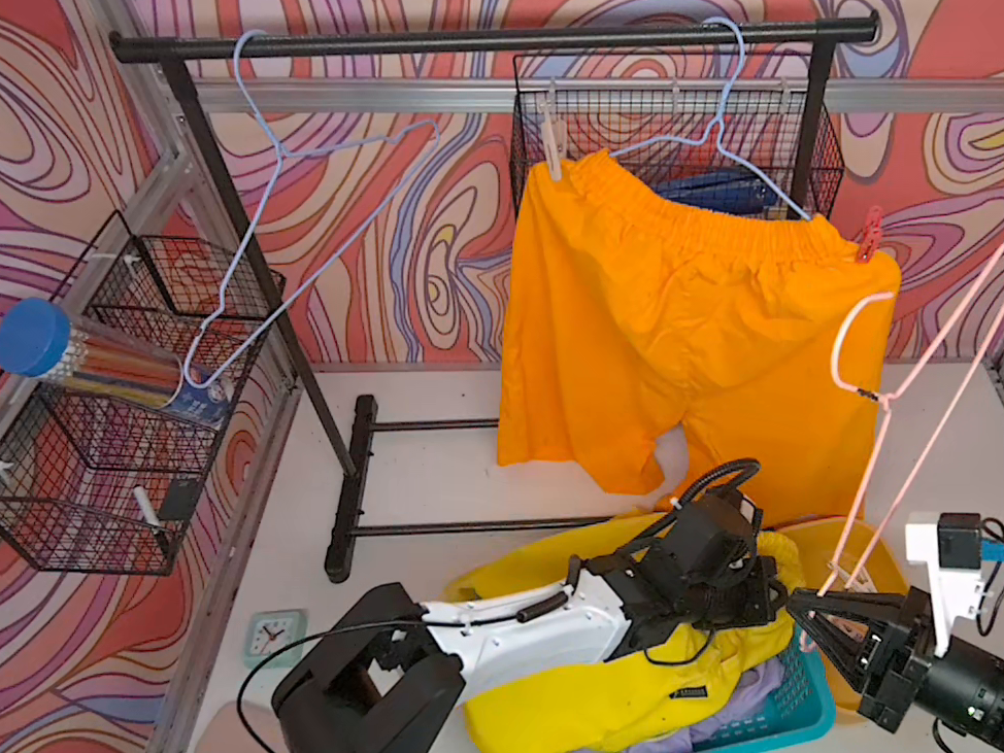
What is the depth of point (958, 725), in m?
0.51
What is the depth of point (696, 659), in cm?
74.9
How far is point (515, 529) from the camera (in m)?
1.01
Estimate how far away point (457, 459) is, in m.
1.10
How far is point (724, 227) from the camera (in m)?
0.73
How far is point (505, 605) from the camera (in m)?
0.55
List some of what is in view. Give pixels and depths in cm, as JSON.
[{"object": "black clothes rack", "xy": [359, 525], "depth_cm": 104.3}]
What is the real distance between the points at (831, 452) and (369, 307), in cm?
73.7
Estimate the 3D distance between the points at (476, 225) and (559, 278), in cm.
27.9
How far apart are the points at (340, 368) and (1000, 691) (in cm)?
108.1
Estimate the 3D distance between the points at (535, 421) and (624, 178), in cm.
38.5
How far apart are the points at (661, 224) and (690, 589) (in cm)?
36.5
